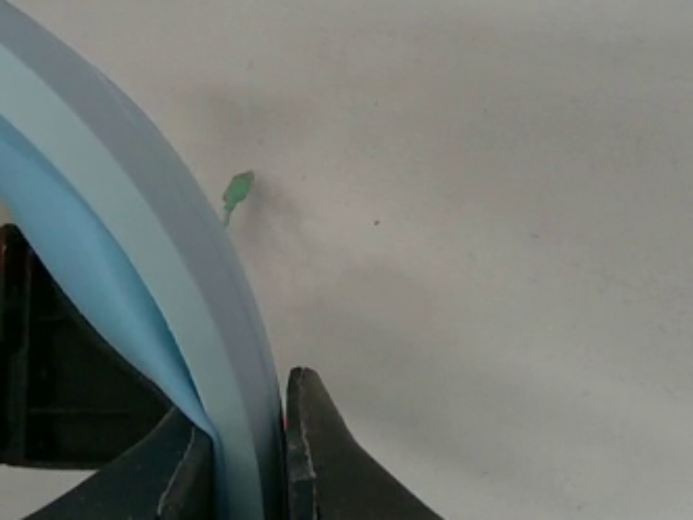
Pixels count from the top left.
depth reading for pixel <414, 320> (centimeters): 42.1
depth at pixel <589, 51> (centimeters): 40.2
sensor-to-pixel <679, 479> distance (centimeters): 34.4
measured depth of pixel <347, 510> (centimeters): 8.4
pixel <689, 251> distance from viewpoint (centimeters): 36.1
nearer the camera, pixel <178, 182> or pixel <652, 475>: pixel <178, 182>
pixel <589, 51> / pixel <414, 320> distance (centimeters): 15.5
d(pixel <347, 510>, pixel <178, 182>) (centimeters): 4.9
